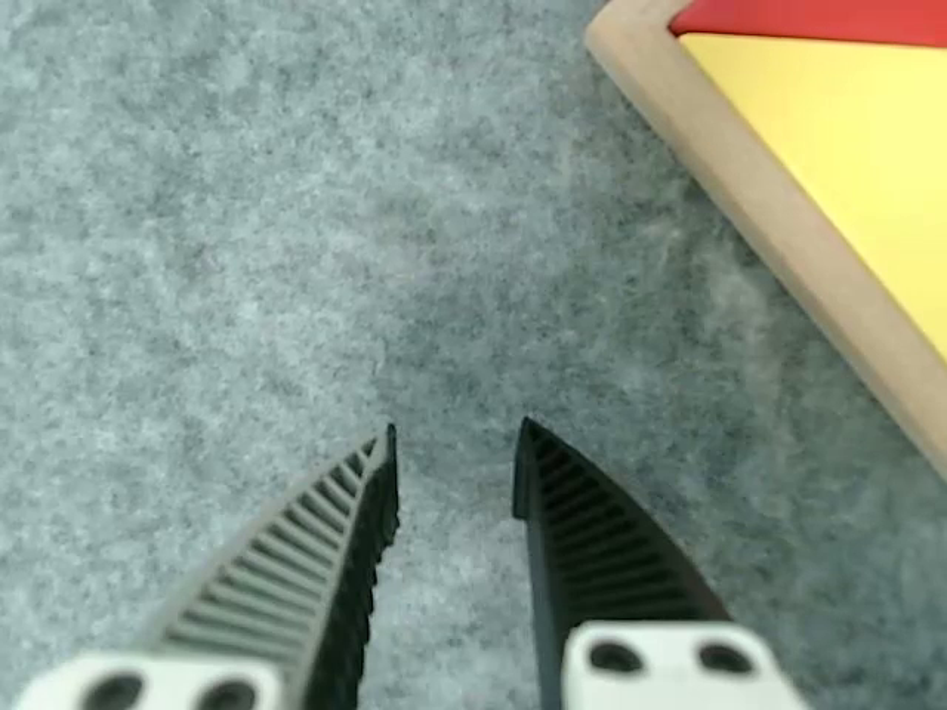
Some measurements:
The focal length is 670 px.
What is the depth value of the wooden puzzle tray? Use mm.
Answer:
113 mm
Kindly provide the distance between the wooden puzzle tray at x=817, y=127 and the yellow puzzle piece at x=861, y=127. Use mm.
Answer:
7 mm
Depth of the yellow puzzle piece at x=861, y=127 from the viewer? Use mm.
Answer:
112 mm
